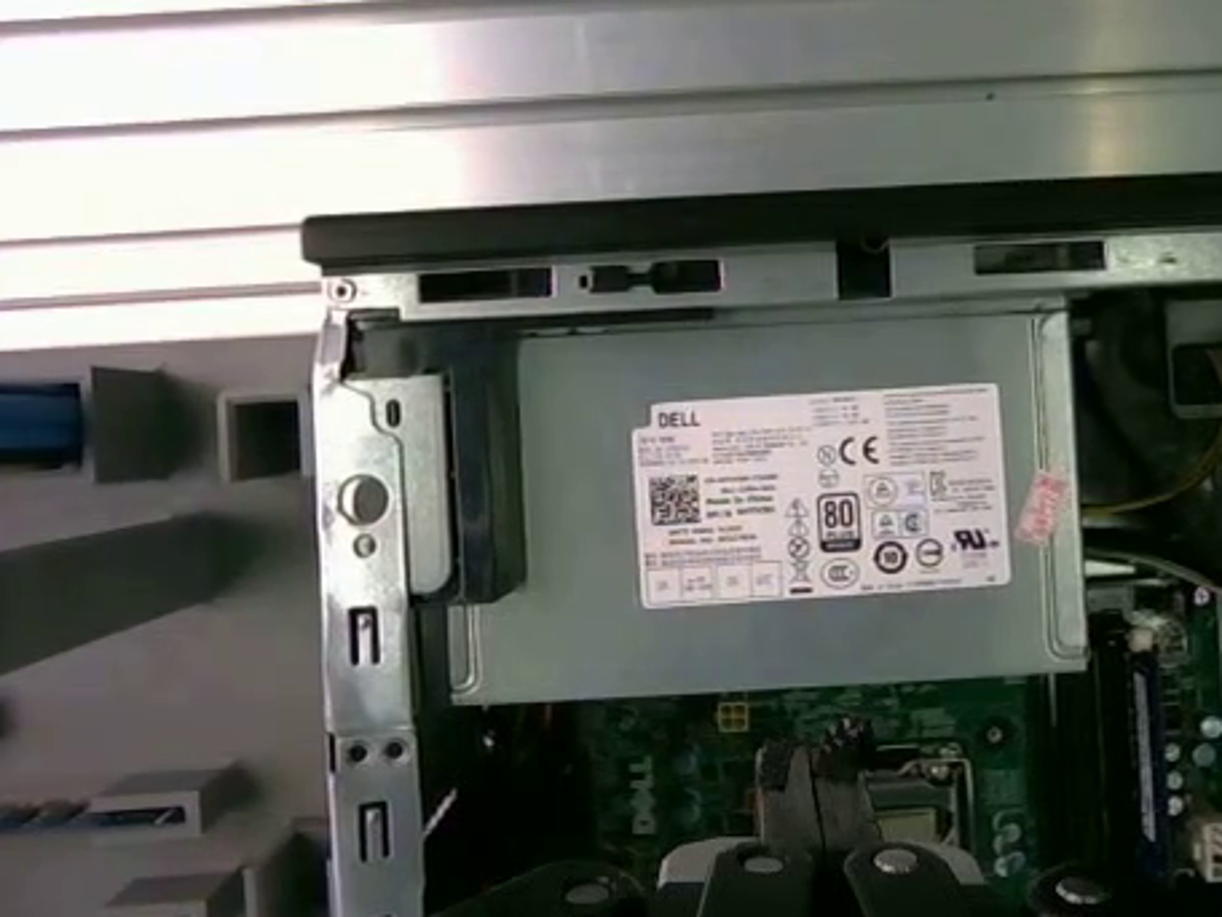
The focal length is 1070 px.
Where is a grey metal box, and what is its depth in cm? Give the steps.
Pixel: (572, 636)
Opposite edges: (751, 324), (770, 689)
Span in the image = sqrt((770 - 751)^2 + (689 - 324)^2) = 365 px
Real span: about 7.6 cm
Depth = focal length * real span / span in the image = 1070 * 7.6 / 365 = 22.3 cm
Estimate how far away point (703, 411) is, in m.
0.222
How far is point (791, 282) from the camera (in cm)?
21.4
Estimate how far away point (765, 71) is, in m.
0.383
